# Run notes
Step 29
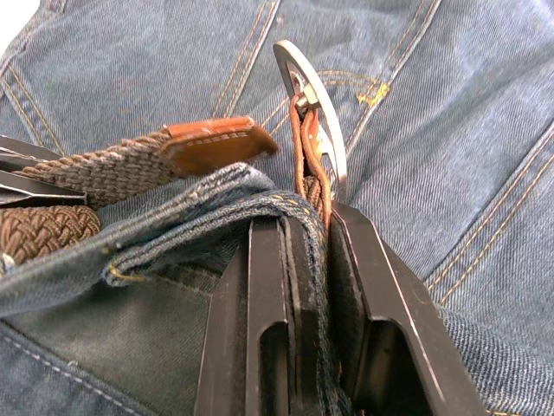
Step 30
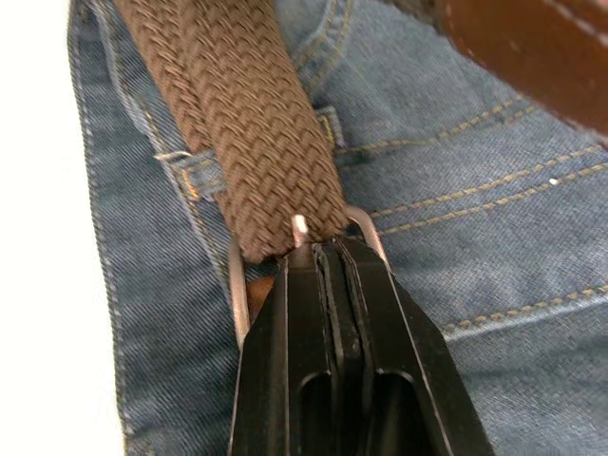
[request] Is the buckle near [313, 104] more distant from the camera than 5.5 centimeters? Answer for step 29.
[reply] Yes
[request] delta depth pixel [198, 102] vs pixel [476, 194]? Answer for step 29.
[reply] 4.4 centimeters
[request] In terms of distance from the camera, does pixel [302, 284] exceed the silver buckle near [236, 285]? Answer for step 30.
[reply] No
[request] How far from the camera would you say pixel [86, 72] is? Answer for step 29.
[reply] 21.0 centimeters
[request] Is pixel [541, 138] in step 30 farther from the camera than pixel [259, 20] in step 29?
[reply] No
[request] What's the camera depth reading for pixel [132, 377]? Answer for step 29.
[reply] 11.4 centimeters
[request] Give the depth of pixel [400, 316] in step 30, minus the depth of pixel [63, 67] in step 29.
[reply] -14.8 centimeters
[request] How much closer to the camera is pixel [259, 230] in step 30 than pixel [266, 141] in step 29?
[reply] 3.0 centimeters
